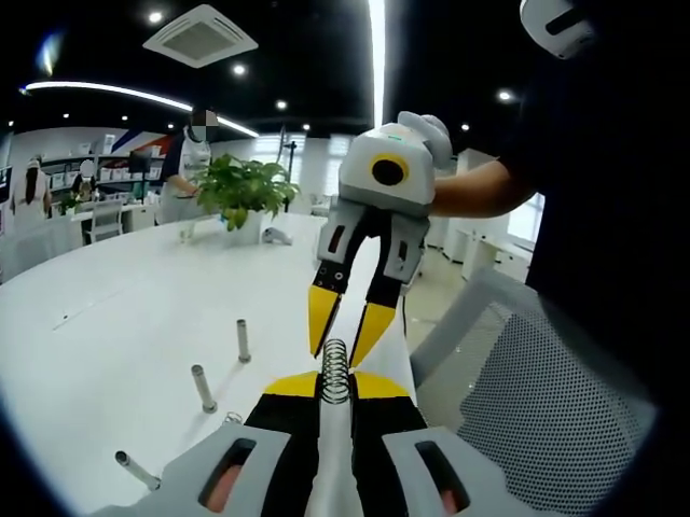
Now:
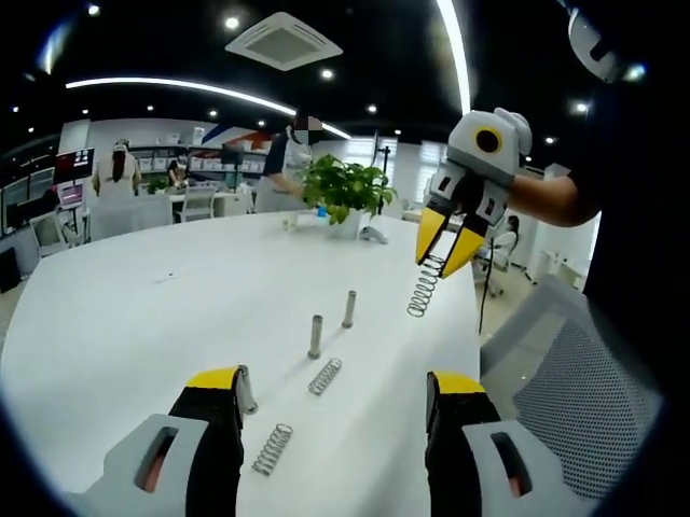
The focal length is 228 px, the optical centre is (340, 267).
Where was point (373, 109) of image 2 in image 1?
[283, 105]
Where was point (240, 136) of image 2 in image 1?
[150, 141]
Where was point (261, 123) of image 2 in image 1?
[170, 126]
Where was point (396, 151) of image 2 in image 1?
[303, 146]
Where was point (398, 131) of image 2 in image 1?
[307, 126]
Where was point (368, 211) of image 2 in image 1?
[269, 211]
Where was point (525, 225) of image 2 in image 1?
hidden
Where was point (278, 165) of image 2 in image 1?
[174, 166]
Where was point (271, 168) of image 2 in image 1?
[166, 171]
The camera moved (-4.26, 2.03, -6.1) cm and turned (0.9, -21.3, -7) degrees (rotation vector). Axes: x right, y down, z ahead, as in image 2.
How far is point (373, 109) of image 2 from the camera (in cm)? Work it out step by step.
In image 1: (283, 105)
Lens distortion: too large to triangulate
Depth by eye ≈ 380.0 cm
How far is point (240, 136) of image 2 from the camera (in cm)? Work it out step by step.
In image 1: (150, 141)
Lens distortion: too large to triangulate
Depth by eye ≈ 456.9 cm
